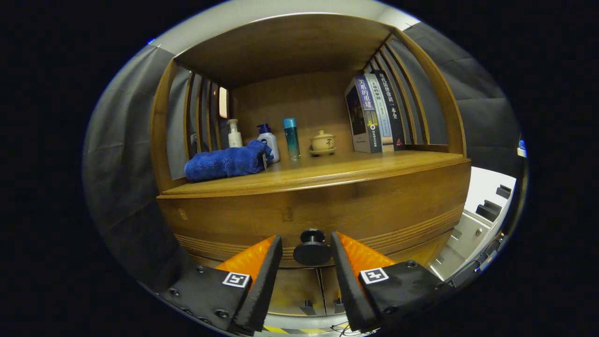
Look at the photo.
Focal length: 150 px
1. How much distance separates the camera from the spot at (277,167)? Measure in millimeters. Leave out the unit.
327
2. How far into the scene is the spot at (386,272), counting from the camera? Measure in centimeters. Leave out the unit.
6.1
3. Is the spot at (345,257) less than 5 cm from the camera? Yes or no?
no
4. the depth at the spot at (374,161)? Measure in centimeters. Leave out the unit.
22.2
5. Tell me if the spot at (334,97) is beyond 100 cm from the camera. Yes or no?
no
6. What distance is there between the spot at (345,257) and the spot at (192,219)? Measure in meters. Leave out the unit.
0.235
